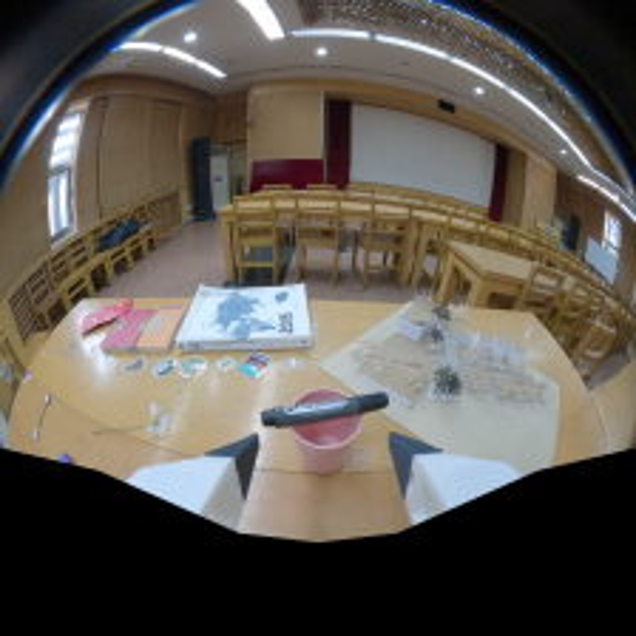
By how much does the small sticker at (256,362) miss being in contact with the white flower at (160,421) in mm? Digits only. 160
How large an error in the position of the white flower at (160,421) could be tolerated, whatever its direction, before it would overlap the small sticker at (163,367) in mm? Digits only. 93
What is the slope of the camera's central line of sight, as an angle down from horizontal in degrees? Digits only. 35
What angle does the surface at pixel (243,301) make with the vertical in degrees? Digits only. 89
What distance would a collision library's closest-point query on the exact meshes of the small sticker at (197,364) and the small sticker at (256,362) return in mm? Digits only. 71
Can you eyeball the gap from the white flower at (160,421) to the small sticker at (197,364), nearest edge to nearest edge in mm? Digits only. 92
